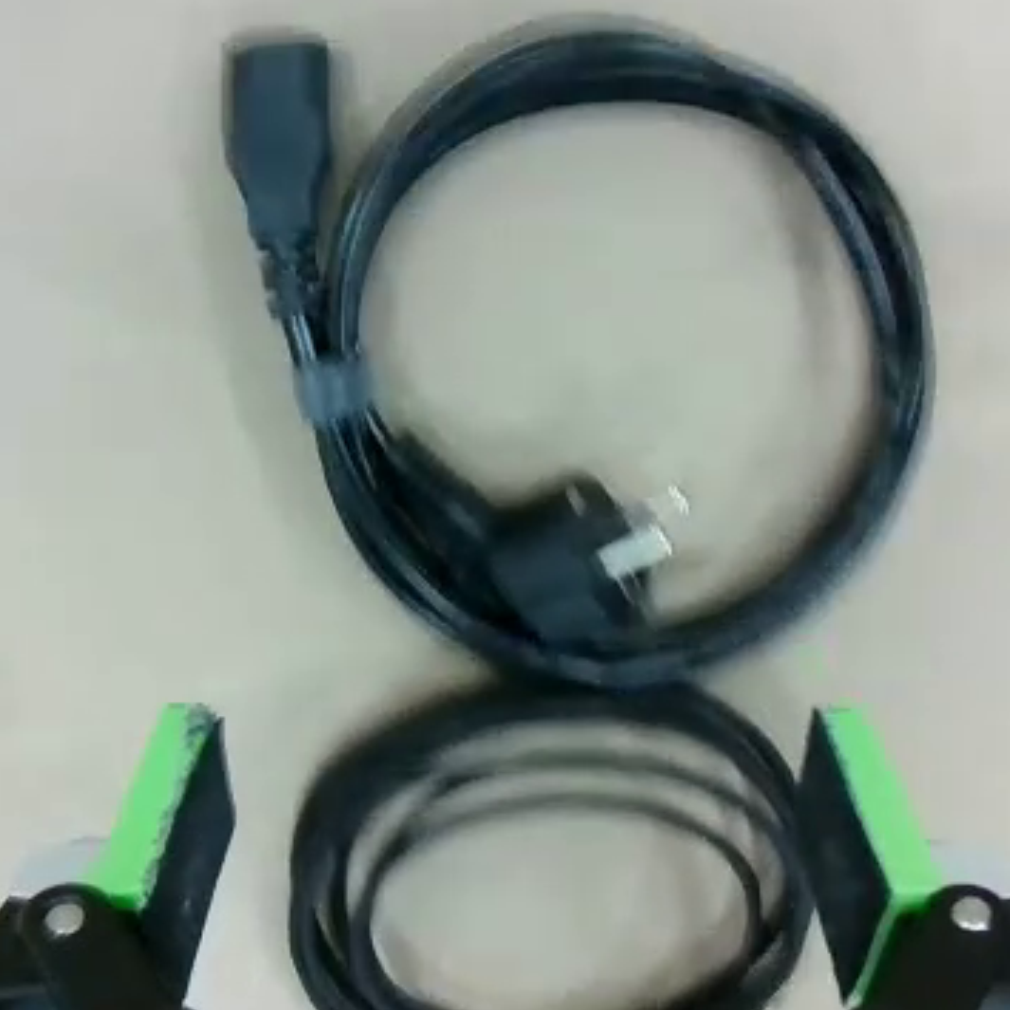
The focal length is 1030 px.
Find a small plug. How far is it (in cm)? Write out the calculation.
Pixel: (573, 559)
Edges: (573, 641), (594, 480)
Size in the image = sqrt((594 - 573)^2 + (641 - 480)^2) = 162 px
Actual size ≈ 3.7 cm
Depth = focal length * actual size / size in the image = 1030 * 3.7 / 162 = 23.5 cm
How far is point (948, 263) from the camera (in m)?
0.238
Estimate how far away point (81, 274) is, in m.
0.223
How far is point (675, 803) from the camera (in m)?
0.275
